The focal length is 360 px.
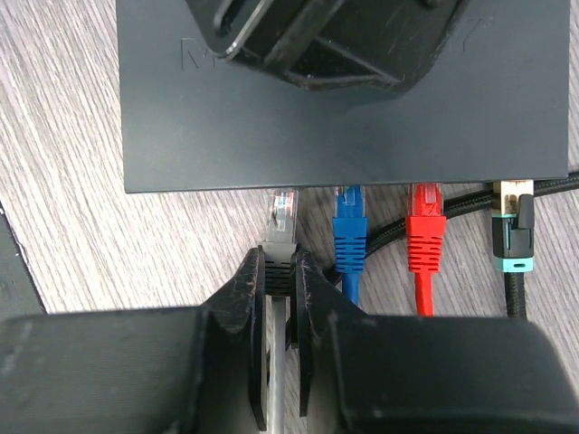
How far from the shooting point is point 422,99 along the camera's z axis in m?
0.122

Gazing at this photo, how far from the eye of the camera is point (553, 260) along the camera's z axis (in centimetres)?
14.4

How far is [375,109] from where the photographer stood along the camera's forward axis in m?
0.123

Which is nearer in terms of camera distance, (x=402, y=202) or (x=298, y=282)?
(x=298, y=282)

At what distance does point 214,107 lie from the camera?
0.128 meters

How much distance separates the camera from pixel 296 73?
6.1 cm

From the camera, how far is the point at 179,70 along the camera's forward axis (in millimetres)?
128

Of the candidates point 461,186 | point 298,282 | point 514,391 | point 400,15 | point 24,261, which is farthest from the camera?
point 24,261

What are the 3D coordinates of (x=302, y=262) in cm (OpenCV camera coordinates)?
(0.4, 1.6, 12.1)

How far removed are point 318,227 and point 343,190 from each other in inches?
0.94

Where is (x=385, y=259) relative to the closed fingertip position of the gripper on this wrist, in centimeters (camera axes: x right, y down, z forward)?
(4.3, 0.0, 0.1)

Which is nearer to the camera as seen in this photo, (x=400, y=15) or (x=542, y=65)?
(x=400, y=15)

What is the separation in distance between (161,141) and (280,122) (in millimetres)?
44

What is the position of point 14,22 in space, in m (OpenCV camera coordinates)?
(-0.125, -0.088, 0.159)

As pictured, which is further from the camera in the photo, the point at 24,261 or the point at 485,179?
the point at 24,261

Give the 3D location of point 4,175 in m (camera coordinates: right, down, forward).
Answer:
(-0.134, -0.019, 0.164)

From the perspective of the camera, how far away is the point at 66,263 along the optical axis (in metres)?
0.164

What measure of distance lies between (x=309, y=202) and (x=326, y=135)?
3.5 centimetres

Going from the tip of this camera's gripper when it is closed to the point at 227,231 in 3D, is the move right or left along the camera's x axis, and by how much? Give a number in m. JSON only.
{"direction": "left", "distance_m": 0.025}

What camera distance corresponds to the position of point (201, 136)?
0.129 m

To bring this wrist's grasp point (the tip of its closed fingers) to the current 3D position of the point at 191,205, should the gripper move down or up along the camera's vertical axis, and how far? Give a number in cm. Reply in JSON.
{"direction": "up", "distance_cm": 2.3}

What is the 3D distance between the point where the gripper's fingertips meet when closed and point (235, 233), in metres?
0.025

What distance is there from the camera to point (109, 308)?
0.167 m

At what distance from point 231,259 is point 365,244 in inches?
2.33

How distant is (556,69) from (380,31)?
3.09 inches

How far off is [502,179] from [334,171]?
0.058 metres

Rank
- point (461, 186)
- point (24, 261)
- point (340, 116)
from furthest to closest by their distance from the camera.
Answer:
point (24, 261), point (461, 186), point (340, 116)
